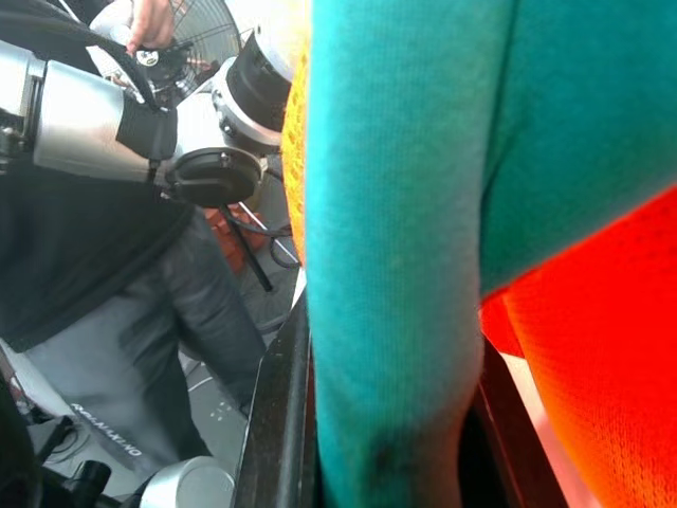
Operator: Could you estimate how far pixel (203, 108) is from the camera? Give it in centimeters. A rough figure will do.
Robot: 27
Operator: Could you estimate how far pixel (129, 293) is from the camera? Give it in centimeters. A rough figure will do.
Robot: 56
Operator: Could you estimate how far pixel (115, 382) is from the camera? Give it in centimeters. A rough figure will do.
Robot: 58
